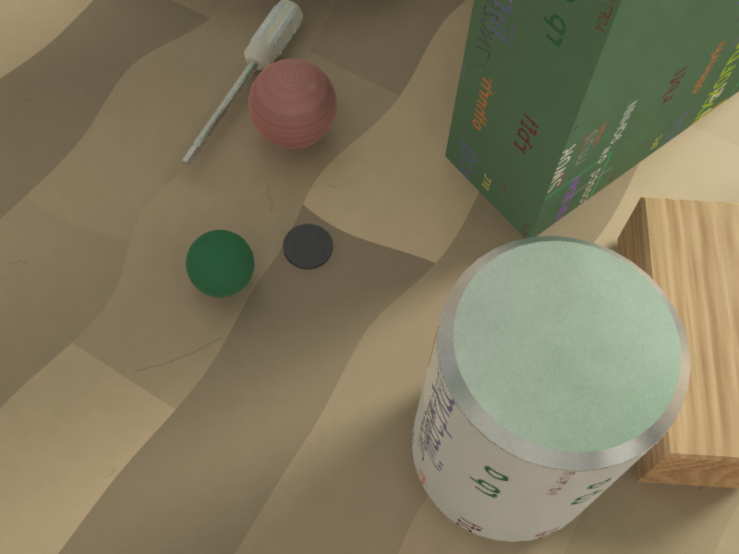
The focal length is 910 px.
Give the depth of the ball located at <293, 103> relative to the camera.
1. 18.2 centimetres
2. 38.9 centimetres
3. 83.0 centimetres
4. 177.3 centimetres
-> 2
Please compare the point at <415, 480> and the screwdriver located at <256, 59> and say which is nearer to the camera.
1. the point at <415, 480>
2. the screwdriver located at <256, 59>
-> 1
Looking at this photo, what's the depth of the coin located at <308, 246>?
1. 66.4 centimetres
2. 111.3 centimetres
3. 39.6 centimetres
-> 3
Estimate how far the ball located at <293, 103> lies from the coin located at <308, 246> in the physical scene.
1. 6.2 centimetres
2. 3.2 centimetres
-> 1
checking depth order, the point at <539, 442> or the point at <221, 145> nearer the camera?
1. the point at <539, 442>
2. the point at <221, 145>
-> 1
